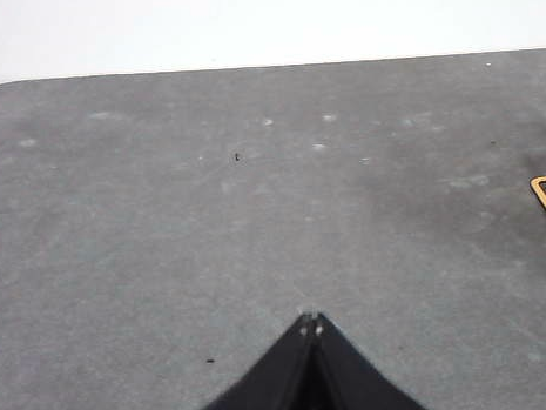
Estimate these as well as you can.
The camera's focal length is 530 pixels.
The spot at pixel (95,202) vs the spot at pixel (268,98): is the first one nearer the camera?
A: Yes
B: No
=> A
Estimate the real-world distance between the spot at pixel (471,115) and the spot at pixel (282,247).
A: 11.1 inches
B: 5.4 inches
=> A
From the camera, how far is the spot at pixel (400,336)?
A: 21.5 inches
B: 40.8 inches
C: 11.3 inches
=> C
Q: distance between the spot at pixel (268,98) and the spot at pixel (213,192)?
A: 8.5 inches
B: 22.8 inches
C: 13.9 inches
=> A
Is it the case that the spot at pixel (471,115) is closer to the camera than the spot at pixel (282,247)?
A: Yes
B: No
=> B
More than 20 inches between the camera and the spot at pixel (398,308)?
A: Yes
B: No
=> B
